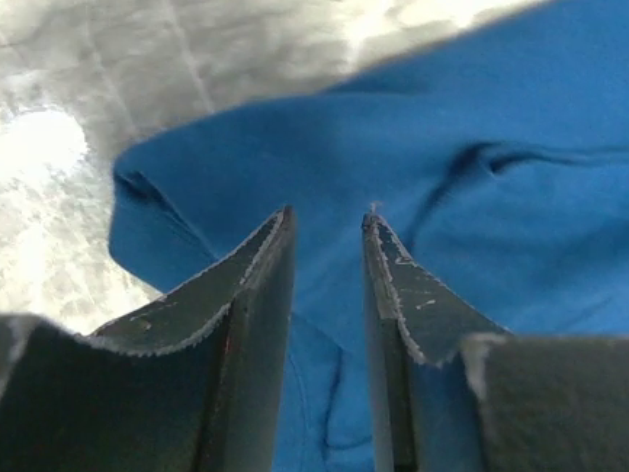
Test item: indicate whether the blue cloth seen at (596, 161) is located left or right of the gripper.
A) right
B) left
A
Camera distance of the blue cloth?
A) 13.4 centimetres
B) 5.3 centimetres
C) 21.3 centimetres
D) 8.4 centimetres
C
